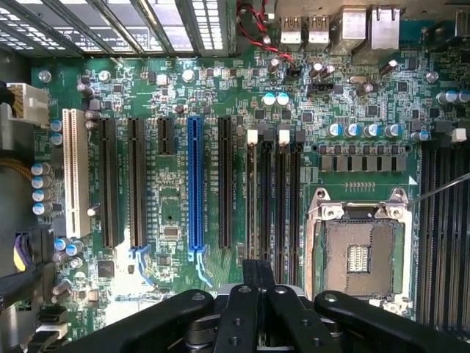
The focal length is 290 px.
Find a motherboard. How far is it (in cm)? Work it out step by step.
Position in the image: (198, 165)
Endpoints: (47, 200), (420, 176)
Size in the image = sqrt((420 - 47)**2 + (200 - 176)**2) = 374 px
Real size ~ 26.6 cm
Depth = focal length * real size / size in the image = 290 * 26.6 / 374 = 20.6 cm
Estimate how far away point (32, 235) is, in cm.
18.4
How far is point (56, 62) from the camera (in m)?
0.20
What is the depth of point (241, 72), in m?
0.20
